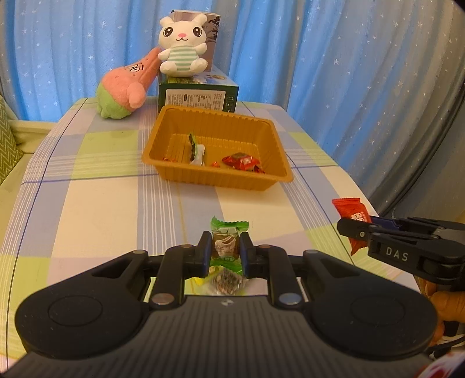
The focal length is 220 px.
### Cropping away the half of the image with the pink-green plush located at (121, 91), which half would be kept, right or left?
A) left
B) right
B

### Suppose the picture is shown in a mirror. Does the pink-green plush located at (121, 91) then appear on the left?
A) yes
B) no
B

